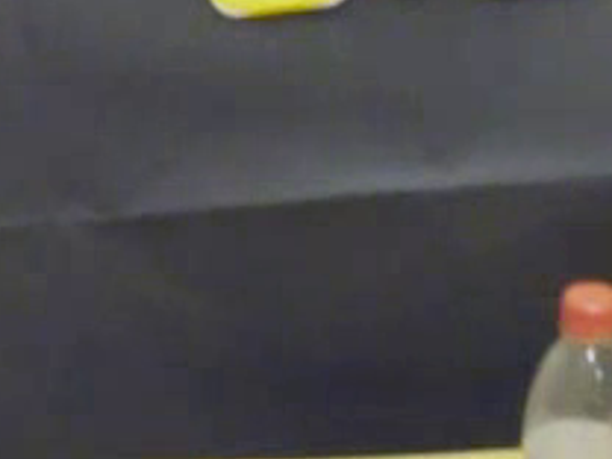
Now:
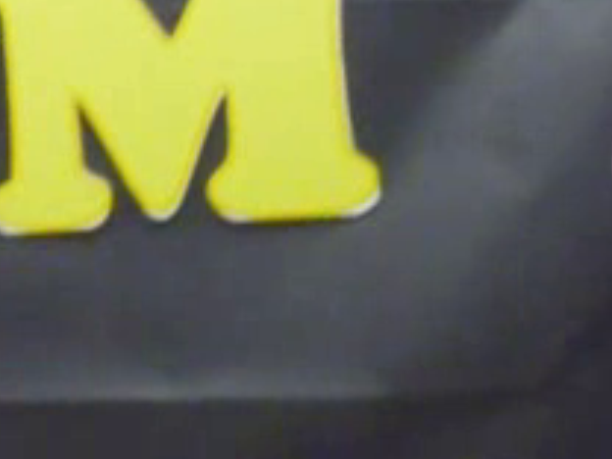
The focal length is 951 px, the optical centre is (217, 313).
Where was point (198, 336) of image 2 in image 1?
[456, 119]
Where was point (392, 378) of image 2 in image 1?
out of view
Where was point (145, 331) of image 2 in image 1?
[397, 116]
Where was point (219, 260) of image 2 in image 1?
[471, 39]
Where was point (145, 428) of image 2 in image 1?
[400, 222]
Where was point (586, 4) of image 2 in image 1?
out of view
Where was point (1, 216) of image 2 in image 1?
out of view
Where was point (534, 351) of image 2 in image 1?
out of view
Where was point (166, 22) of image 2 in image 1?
out of view
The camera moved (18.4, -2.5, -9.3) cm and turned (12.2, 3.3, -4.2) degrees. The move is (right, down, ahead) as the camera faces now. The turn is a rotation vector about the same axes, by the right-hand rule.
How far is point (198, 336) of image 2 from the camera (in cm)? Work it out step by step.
Match in image 1: (456, 119)
Lens distortion: too large to triangulate
Depth by eye ≈ 87.1 cm
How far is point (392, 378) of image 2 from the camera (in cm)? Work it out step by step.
Match in image 1: out of view, so can't triangulate
Depth by eye ≈ 85.0 cm
